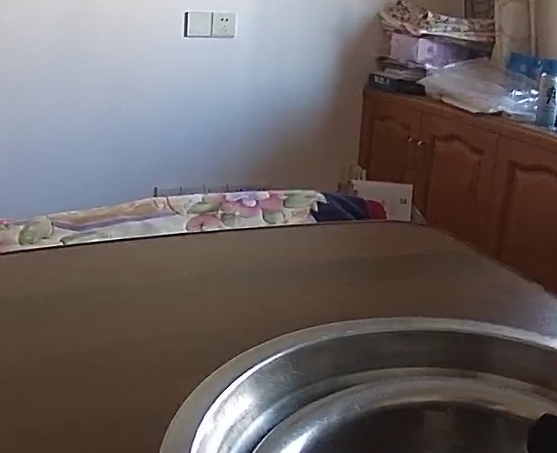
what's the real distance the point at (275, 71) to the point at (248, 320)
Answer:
approximately 196.0 centimetres
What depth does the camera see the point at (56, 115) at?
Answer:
approximately 198.2 centimetres
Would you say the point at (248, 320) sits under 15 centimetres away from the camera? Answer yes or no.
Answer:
no
